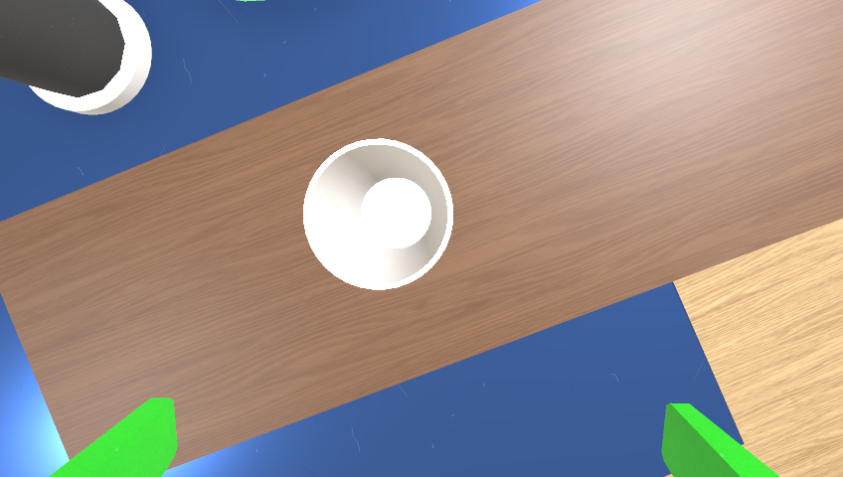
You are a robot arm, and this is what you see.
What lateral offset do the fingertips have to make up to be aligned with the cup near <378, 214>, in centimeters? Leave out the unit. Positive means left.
+3.1
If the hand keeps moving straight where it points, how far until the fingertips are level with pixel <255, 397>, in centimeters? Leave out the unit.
29.8
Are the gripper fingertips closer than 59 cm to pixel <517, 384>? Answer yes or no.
Yes
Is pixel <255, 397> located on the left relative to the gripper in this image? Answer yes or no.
Yes
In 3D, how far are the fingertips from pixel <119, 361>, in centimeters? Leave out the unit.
40.0
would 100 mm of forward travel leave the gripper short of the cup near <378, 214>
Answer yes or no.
Yes
